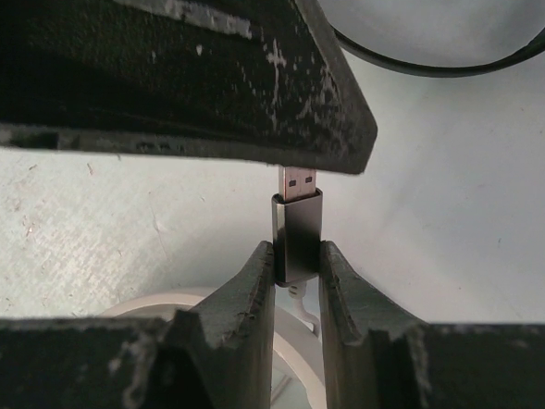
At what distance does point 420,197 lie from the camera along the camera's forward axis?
221mm

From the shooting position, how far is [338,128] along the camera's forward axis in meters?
0.082

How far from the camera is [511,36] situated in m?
0.211

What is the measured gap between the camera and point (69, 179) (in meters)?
0.251

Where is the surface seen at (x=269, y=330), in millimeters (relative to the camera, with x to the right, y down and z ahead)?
(-1, 34, 109)

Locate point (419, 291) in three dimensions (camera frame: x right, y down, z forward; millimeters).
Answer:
(84, 50, 222)

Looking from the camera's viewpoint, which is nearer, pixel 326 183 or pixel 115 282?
pixel 326 183

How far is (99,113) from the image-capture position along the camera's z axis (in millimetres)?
65

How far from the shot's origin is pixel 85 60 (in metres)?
0.062

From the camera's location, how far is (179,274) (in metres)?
0.242

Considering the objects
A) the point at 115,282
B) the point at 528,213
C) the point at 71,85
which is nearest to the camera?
the point at 71,85

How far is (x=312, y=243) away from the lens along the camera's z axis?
13.9 cm

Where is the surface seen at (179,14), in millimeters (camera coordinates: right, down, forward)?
(-15, -31, 64)

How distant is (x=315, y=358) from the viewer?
0.181m

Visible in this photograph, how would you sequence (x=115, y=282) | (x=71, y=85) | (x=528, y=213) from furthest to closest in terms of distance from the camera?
1. (x=115, y=282)
2. (x=528, y=213)
3. (x=71, y=85)

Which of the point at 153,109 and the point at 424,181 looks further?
the point at 424,181

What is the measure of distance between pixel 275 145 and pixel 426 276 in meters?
0.175

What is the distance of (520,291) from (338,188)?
0.118m

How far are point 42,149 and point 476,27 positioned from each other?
232 millimetres

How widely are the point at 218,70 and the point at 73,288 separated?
22.7cm

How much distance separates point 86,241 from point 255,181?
111 mm

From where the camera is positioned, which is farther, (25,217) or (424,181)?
(25,217)
